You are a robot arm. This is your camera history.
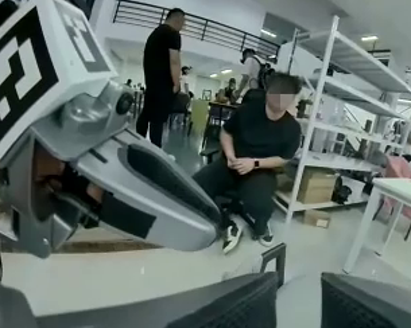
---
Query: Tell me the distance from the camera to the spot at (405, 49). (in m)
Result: 2.01
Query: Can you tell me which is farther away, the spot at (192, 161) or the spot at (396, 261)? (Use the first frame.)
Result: spot at (192, 161)
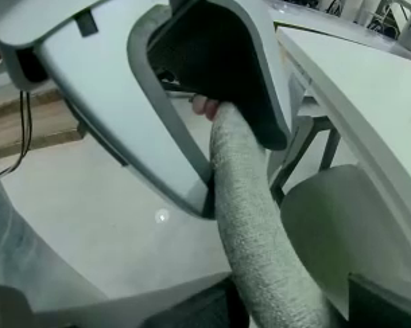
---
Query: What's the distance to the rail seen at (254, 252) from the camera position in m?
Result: 0.07
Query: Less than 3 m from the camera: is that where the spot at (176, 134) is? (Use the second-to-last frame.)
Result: No
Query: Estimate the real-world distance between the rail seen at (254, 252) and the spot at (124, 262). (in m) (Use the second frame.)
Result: 0.95
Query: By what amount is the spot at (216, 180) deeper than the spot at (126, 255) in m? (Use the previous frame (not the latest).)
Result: 0.30
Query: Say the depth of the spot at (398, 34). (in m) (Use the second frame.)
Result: 1.32
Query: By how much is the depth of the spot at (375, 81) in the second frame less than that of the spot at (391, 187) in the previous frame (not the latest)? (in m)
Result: 0.59
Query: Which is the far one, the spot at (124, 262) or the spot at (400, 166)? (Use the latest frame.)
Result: spot at (124, 262)
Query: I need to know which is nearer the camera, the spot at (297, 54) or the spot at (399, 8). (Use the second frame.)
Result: spot at (297, 54)
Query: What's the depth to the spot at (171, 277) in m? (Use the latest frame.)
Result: 0.80
